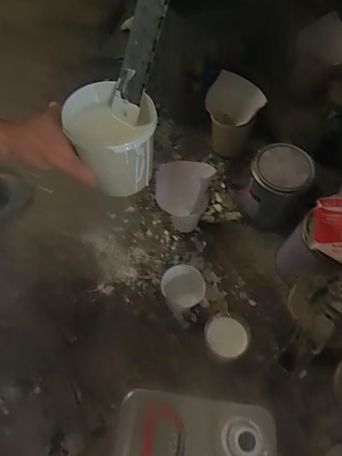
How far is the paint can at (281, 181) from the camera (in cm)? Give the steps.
Edge pixels: (303, 150), (249, 223)
True size ~ 16.6 cm
Size in the image = sqrt((303 - 249)**2 + (223 - 150)**2) = 91 px
Focal length ~ 370 px
Distance from the camera = focal length * true size / size in the image = 370 * 16.6 / 91 = 67.5 cm
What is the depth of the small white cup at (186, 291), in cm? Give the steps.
Edge pixels: (182, 264), (182, 312)
True size ~ 8.0 cm
Size in the image = 312 - 264 = 48 px
Distance from the camera = focal length * true size / size in the image = 370 * 8.0 / 48 = 61.7 cm
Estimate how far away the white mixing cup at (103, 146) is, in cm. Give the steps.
Edge pixels: (109, 81), (109, 195)
True size ~ 12.0 cm
Size in the image = 195 - 81 = 114 px
Distance from the camera = focal length * true size / size in the image = 370 * 12.0 / 114 = 38.9 cm
